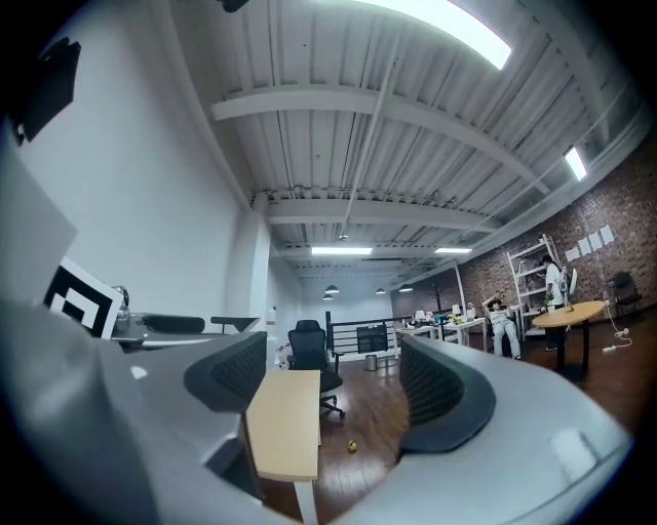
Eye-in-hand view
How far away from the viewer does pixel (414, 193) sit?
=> Approximately 2.2 meters.
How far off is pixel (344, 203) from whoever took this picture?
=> Approximately 2.3 meters.
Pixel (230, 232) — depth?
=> Approximately 1.6 meters.
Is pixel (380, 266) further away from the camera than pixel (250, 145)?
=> Yes.
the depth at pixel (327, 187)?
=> Approximately 2.1 meters.
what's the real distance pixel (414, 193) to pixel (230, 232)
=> Approximately 2.7 meters.
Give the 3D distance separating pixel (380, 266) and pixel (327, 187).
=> Approximately 3.2 meters.
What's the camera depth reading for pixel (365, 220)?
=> Approximately 2.4 meters.
